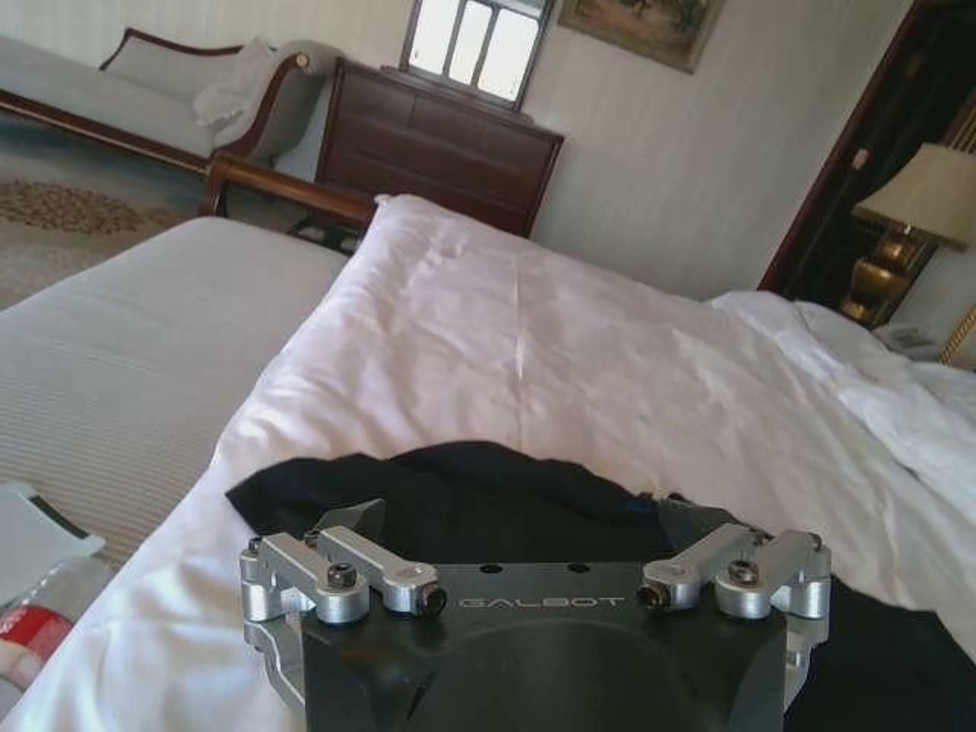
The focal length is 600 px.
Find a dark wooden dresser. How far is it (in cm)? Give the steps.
Pixel: (401, 133)
Endpoints: (328, 122), (549, 174)
Size in the image = √((549 - 328)² + (174 - 122)²) = 227 px
Real size ≈ 113.8 cm
Distance = focal length × real size / size in the image = 600 × 113.8 / 227 = 300.8 cm
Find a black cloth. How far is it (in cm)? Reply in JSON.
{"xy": [465, 502], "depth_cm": 56.6}
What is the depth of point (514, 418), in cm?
75.0
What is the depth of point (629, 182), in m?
3.58
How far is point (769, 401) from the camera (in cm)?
111.1
